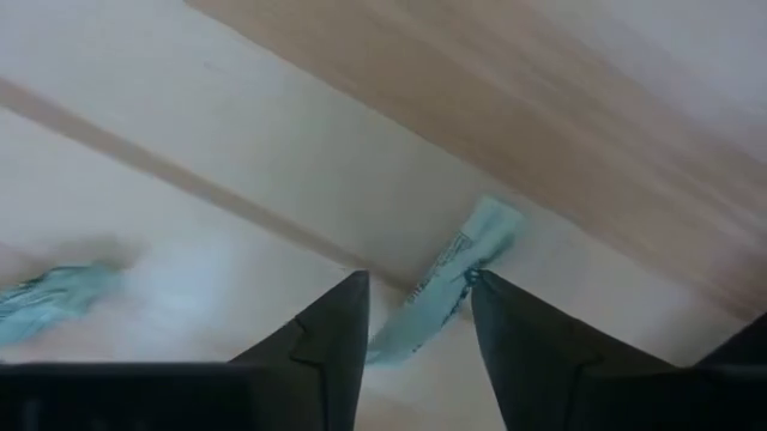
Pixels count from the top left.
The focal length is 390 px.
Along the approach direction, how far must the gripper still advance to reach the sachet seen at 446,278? about 0.8cm
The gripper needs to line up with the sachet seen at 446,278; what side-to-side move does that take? 0.8cm to the right
